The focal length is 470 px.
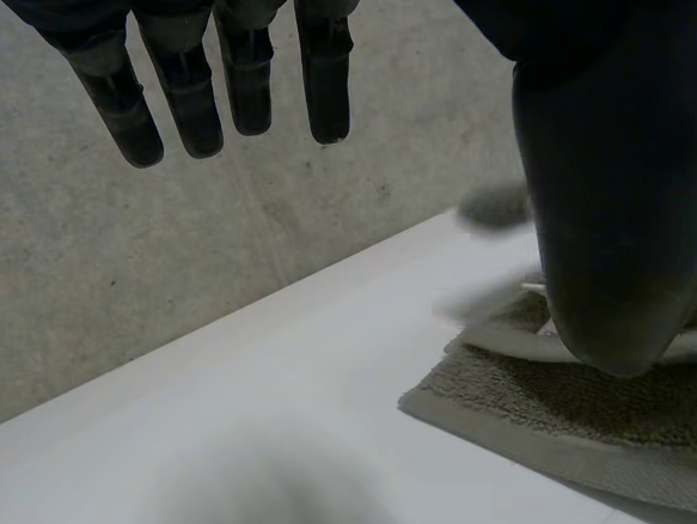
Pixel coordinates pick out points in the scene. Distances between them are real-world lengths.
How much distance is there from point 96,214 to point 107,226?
0.02 m

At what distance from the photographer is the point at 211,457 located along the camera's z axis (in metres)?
0.33

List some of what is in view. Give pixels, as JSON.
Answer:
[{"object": "towel", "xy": [552, 403]}]

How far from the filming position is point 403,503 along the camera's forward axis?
0.24 metres

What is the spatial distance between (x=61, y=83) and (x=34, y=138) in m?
0.07

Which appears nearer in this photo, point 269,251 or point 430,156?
point 269,251

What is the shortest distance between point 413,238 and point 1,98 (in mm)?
540

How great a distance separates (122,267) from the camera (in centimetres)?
57.7

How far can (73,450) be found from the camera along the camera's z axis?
0.41 meters

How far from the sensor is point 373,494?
0.26m

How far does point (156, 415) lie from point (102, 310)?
0.21 meters

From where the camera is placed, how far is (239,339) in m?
0.54

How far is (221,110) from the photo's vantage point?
0.63 meters

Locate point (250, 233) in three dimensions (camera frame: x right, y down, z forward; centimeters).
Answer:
(-13.7, -3.9, 65.6)

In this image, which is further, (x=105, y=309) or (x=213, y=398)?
(x=105, y=309)

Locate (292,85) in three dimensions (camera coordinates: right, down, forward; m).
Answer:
(-0.081, -0.253, 0.677)

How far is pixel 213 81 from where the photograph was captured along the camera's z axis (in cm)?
62.0

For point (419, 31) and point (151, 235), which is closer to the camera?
point (151, 235)
